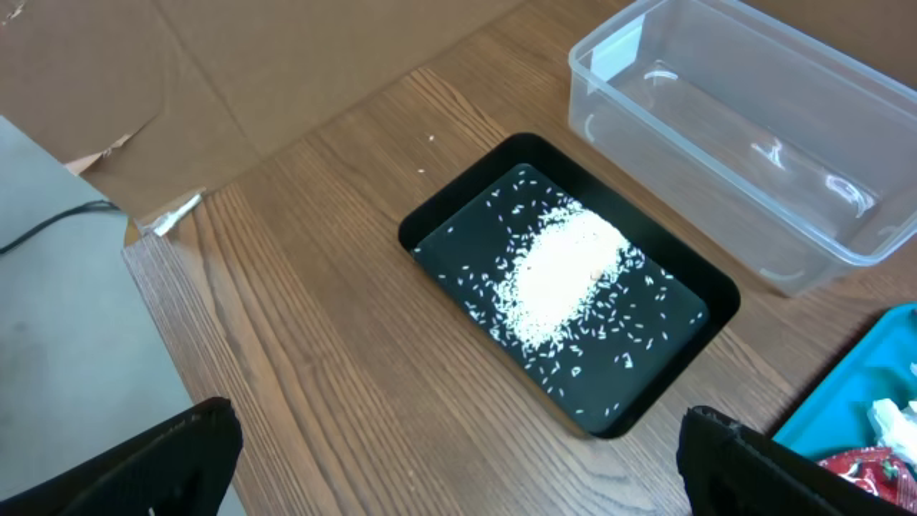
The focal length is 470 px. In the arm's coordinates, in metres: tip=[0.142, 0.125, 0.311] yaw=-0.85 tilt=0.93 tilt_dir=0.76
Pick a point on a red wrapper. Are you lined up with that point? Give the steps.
Red wrapper: at (874, 470)
Going straight down, the gripper lands at: (479, 477)
Error right in the image ≈ 0.292 m
Error up in the image ≈ 0.004 m
Image right, in the arm's axes = (cos(yaw), sin(yaw)) = (cos(-0.85), sin(-0.85)) = (0.660, -0.751)
Image up, in the arm's axes = (-sin(yaw), cos(yaw)) = (0.751, 0.660)
Move = error right × image right + error up × image up = 0.292 × (0.660, -0.751) + 0.004 × (0.751, 0.660) = (0.196, -0.217) m
Goal = tip + move = (0.142, 0.125) + (0.196, -0.217) = (0.338, -0.092) m
Distance to move = √(0.196² + (-0.217)²) = 0.292 m
Lined up (within 0.02 m)? 0.292 ≥ 0.02, so no
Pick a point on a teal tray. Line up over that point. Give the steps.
Teal tray: at (826, 429)
Going straight down, the gripper lands at: (479, 477)
Error right in the image ≈ 0.280 m
Error up in the image ≈ 0.034 m
Image right, in the arm's axes = (cos(yaw), sin(yaw)) = (cos(-0.85), sin(-0.85)) = (0.660, -0.751)
Image up, in the arm's axes = (-sin(yaw), cos(yaw)) = (0.751, 0.660)
Move = error right × image right + error up × image up = 0.280 × (0.660, -0.751) + 0.034 × (0.751, 0.660) = (0.210, -0.188) m
Goal = tip + move = (0.142, 0.125) + (0.210, -0.188) = (0.352, -0.063) m
Distance to move = √(0.210² + (-0.188)²) = 0.282 m
Already lined up (within 0.02 m)? 0.282 ≥ 0.02, so no
